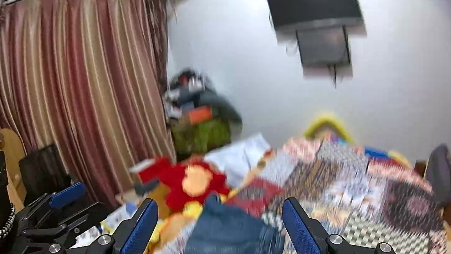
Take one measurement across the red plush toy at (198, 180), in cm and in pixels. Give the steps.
True span ≈ 23.5 cm
Edge pixels: (169, 191), (219, 173)
Span in pixels = √((219 - 169)² + (191 - 173)²) = 53 px
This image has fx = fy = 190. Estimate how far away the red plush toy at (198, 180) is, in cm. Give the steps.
Depth = focal length · true span / span in pixels = 190 · 23.5 / 53 = 84.2 cm
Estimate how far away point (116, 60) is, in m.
1.59
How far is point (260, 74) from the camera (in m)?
1.66
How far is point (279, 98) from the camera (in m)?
1.64
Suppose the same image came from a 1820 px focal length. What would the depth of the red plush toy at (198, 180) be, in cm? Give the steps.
Depth = focal length · true span / span in pixels = 1820 · 23.5 / 53 = 807.0 cm
